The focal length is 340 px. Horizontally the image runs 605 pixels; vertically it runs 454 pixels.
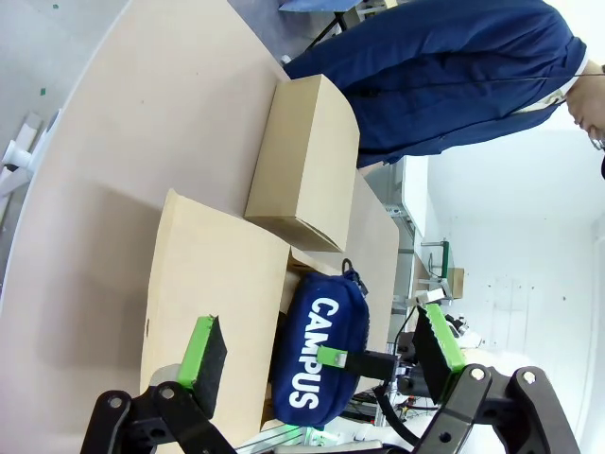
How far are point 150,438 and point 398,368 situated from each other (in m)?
0.361

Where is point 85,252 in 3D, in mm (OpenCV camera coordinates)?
(-201, 19, 274)

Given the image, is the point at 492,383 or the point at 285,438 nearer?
the point at 492,383

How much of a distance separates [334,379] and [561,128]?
2.937m

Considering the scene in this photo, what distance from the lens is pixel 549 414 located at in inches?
2.64

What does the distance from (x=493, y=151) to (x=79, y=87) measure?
313.5 centimetres

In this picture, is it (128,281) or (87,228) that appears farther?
(128,281)

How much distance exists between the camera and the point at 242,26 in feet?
1.485

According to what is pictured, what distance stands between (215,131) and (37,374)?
0.348 metres

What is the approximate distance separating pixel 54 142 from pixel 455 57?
748 millimetres

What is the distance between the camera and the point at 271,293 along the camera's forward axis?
400 millimetres

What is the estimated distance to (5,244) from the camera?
30.27 inches

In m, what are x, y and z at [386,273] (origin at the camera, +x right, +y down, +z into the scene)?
(0.282, 0.141, 1.128)

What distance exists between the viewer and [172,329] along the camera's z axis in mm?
263

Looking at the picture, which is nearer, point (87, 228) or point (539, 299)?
point (87, 228)

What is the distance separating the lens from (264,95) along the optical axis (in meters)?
0.512

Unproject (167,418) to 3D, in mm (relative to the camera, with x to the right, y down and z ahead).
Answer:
(-37, 52, 80)

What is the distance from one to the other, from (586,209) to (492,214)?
113.4 cm

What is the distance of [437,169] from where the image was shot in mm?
3076

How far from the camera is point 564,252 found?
2945 millimetres

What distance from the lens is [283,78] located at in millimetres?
552

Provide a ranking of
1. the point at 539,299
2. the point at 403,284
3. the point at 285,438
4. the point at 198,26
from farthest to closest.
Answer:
1. the point at 539,299
2. the point at 403,284
3. the point at 285,438
4. the point at 198,26

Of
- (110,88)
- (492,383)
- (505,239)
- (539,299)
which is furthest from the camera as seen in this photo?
(505,239)
